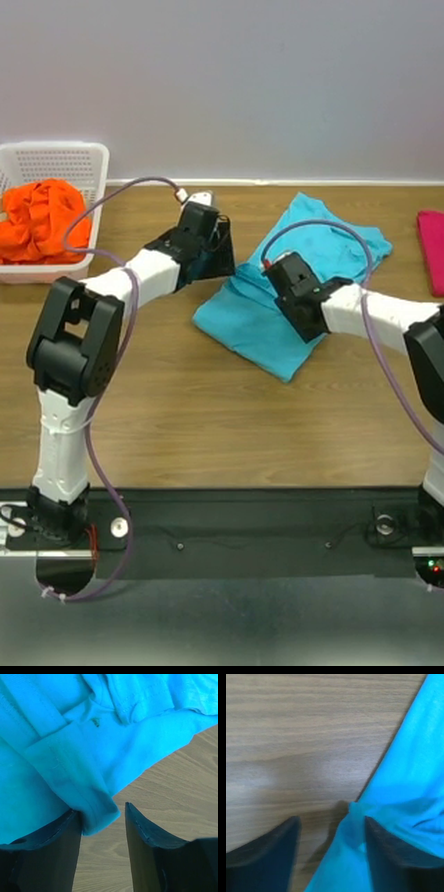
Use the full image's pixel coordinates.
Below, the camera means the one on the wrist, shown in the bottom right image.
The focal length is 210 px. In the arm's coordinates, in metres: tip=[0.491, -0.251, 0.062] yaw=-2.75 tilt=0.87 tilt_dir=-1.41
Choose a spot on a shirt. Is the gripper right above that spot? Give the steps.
Shirt: at (443, 747)
Where the gripper would land: (321, 813)
Error right in the image: about 0.122 m
Error up in the image: about 0.063 m
Image right, in the arm's axes = (cos(yaw), sin(yaw)) = (cos(-2.75), sin(-2.75)) = (-0.924, -0.382)
Image up, in the arm's axes = (-sin(yaw), cos(yaw)) = (0.382, -0.924)
Move = error right * image right + error up * image up = 0.122 * (-0.924, -0.382) + 0.063 * (0.382, -0.924) = (-0.089, -0.105) m
New position = tip + move = (0.491, -0.251) + (-0.089, -0.105) = (0.402, -0.356) m
Distance to move = sqrt((-0.089)^2 + (-0.105)^2) = 0.138 m
Lined up (within 0.02 m)? 0.138 >= 0.02, so no
